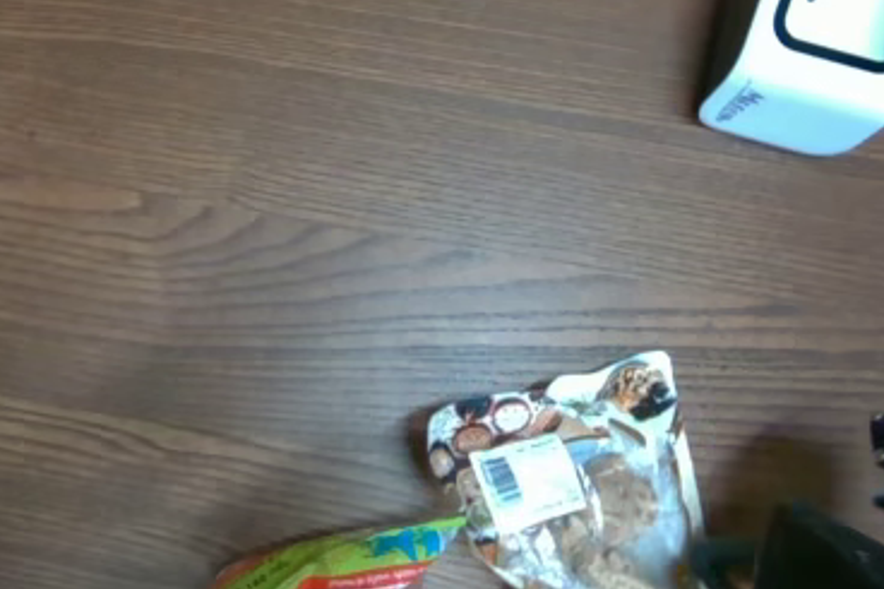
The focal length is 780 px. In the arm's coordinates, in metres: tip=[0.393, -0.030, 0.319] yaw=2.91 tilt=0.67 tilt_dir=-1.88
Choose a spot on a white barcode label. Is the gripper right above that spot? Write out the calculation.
White barcode label: pixel (527, 472)
Going straight down, the gripper lands at: (297, 459)
Error right in the picture ≈ 0.119 m
Error up in the picture ≈ -0.006 m
Picture right, in the arm's axes = (cos(yaw), sin(yaw)) = (cos(2.91), sin(2.91)) = (-0.973, 0.230)
Picture up, in the arm's axes = (-sin(yaw), cos(yaw)) = (-0.230, -0.973)
Move = error right × picture right + error up × picture up = 0.119 × (-0.973, 0.230) + (-0.006) × (-0.230, -0.973) = (-0.114, 0.033) m
Goal = tip + move = (0.393, -0.030) + (-0.114, 0.033) = (0.279, 0.003) m
Length of the move = √((-0.114)² + 0.033²) = 0.119 m
Lined up (within 0.02 m)? 0.119 ≥ 0.02, so no
